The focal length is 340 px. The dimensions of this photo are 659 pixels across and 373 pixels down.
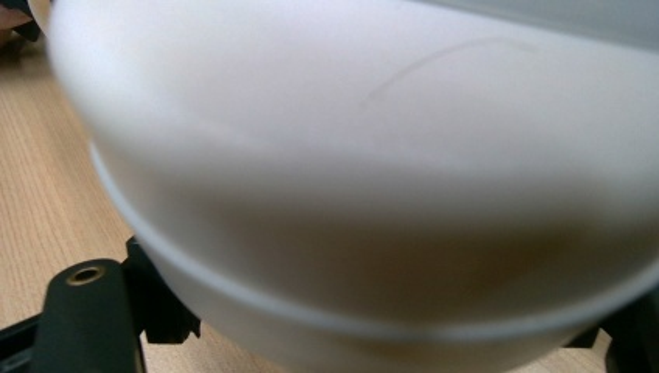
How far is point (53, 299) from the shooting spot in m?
0.057

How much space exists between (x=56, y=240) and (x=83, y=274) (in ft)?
0.407

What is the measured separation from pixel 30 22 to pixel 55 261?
19.3 centimetres

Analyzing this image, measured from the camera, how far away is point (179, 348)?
10.9cm

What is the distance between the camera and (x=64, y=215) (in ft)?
0.550

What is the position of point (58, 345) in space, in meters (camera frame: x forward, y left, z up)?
(0.048, 0.039, -0.023)

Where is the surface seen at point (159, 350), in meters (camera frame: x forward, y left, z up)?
(0.108, 0.055, -0.053)

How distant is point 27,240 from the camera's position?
0.519ft

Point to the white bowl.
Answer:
(350, 156)

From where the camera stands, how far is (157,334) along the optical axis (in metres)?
0.070

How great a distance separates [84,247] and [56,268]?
0.013 metres

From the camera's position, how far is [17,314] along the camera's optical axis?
0.126m

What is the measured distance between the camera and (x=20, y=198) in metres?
0.174

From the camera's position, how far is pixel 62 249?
0.509 feet
